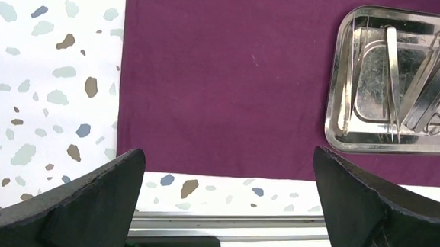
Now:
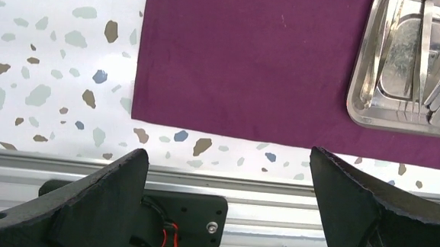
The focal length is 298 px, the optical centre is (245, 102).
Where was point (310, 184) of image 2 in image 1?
[301, 214]
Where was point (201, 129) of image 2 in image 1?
[187, 171]
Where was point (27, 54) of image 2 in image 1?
[10, 116]
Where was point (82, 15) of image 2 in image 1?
[62, 75]
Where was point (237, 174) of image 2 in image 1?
[227, 212]
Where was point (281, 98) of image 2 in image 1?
[261, 134]
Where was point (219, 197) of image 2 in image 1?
[211, 237]
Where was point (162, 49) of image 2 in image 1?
[140, 98]
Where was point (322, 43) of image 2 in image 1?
[294, 77]
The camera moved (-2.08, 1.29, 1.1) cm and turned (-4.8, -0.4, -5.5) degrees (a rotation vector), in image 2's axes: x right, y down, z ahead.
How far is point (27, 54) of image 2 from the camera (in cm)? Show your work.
Same point in image 1: (10, 116)
Lens distortion: small
Corrected for the turn = (10, 116) rotated by (4.8, 0.4, 5.5) degrees = (14, 69)
Shift in y = 69 − 54 = 15 px
Pixels from centre = 69 − 102 = -33 px
Depth = (focal length × move down − pixels from centre × move ahead) ÷ shift = (298 × 1.29 − (-33) × 1.1) ÷ 15 = (384.42 − (-36.3)) ÷ 15 = 420.72 ÷ 15 = 28.0 cm
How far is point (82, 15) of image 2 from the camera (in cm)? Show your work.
Same point in image 1: (62, 75)
Lens distortion: small
Corrected for the turn = (62, 75) rotated by (4.8, 0.4, 5.5) degrees = (67, 32)
Shift in y = 32 − 15 = 17 px
Pixels from centre = 32 − 102 = -70 px
Depth = (focal length × move down − pixels from centre × move ahead) ÷ shift = (298 × 1.29 − (-70) × 1.1) ÷ 17 = (384.42 − (-77)) ÷ 17 = 461.42 ÷ 17 = 27.1 cm
